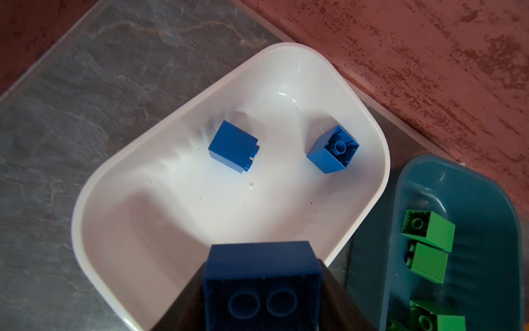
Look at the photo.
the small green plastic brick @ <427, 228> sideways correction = right: 7.6 inches
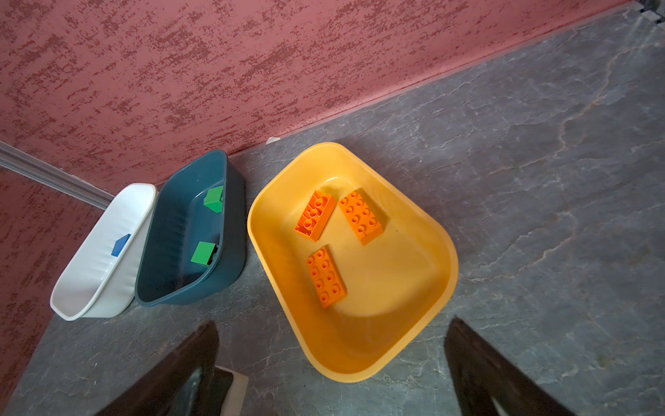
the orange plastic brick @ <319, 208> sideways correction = left: 0.3 inches
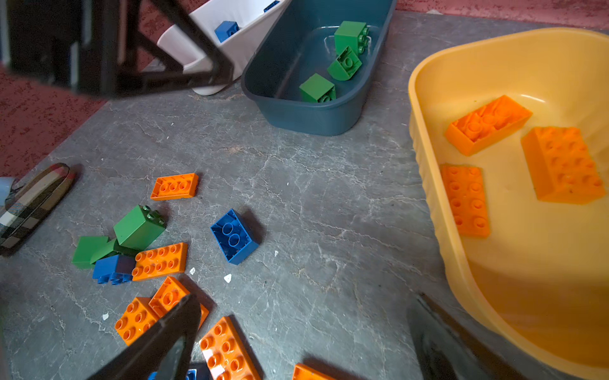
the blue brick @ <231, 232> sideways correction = left: 2.9 inches
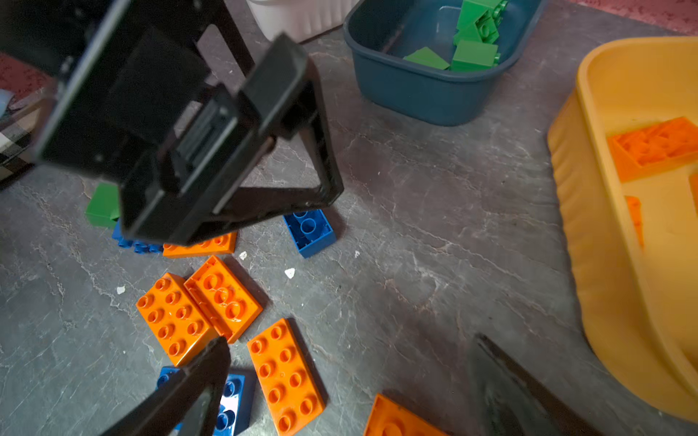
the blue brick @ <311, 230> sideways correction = left: 1.0 inches
